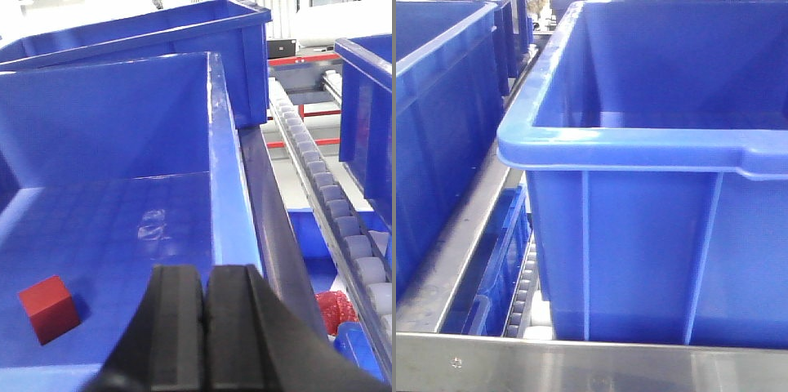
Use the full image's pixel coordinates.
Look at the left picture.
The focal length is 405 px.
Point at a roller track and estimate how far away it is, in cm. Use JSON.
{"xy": [349, 237], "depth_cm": 43.0}
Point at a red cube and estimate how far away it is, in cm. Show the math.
Location: (49, 307)
Endpoints: (38, 282), (62, 333)
Size in the image = sqrt((62 - 38)^2 + (333 - 282)^2) = 56 px
Actual size: about 4.8 cm
Depth = focal length * actual size / size in the image = 405 * 4.8 / 56 = 34.7 cm
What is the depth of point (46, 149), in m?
0.568
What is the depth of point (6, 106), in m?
0.540
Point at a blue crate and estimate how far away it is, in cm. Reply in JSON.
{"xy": [223, 163], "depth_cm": 23.6}
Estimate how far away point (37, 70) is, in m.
0.519
